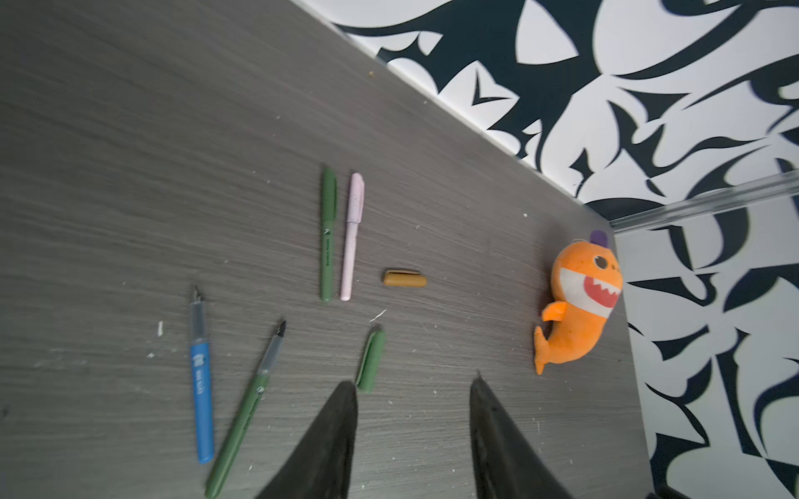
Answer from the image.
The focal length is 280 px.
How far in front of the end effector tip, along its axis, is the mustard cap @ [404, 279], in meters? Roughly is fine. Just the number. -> 0.22
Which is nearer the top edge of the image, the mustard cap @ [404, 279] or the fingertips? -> the mustard cap @ [404, 279]
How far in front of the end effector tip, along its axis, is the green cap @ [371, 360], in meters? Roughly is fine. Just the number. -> 0.15
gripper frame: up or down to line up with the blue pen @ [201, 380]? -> down
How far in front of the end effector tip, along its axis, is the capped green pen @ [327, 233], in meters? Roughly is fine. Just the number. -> 0.21
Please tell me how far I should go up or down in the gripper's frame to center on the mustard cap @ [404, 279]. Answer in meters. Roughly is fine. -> 0.10 down
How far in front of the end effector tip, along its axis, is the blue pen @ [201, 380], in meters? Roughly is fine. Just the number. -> 0.09
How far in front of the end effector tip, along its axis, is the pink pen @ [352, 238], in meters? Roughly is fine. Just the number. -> 0.22
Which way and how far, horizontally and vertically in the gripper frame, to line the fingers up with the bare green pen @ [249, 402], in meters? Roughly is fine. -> 0.13 left, 0.13 down
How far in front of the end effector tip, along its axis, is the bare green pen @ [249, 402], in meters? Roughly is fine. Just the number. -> 0.09
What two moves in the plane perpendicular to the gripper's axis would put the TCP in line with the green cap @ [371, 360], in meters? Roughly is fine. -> 0.04 left, 0.15 down
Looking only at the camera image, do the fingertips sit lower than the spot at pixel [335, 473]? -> no
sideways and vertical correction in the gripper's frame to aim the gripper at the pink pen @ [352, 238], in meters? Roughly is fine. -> 0.06 left, 0.05 down
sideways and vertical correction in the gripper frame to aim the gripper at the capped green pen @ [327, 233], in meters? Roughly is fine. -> 0.08 left, 0.04 down
